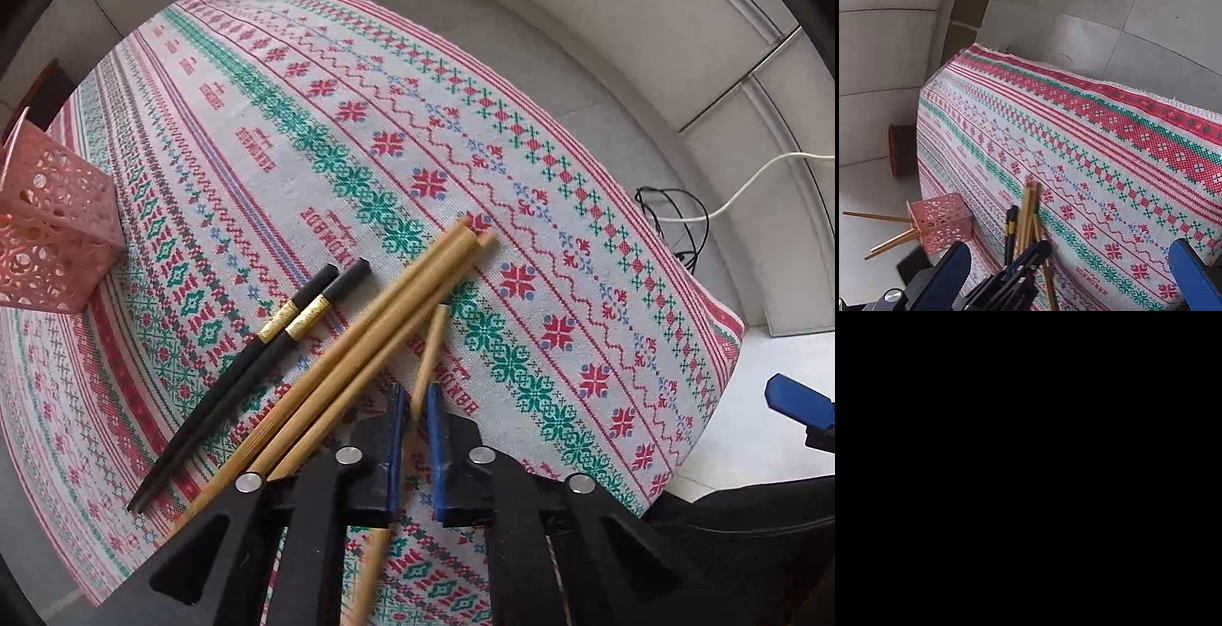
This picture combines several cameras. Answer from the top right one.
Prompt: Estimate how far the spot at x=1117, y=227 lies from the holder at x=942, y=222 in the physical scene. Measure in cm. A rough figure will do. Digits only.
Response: 29

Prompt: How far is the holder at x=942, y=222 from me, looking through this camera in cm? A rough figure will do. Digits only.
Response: 37

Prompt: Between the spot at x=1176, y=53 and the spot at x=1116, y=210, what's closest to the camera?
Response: spot at x=1116, y=210

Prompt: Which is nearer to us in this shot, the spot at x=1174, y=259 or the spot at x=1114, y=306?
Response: spot at x=1174, y=259

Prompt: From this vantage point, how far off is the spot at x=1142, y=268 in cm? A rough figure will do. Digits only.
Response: 16

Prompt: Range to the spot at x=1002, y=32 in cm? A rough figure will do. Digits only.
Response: 72

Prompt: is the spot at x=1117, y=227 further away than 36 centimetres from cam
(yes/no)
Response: no

